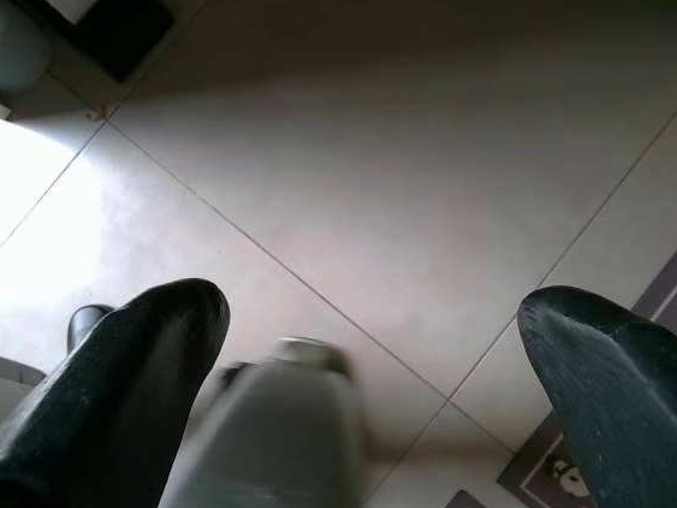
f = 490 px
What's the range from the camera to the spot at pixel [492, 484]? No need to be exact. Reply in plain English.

Maybe 25 inches.

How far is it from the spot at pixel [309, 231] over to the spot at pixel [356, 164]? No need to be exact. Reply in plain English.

Just about 4 inches.

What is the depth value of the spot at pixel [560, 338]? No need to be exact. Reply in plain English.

The camera is 3 inches from the spot at pixel [560, 338].

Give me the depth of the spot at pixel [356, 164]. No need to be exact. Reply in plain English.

Looks like 26 inches.

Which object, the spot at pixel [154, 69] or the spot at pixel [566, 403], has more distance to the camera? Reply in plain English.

My answer is the spot at pixel [154, 69].

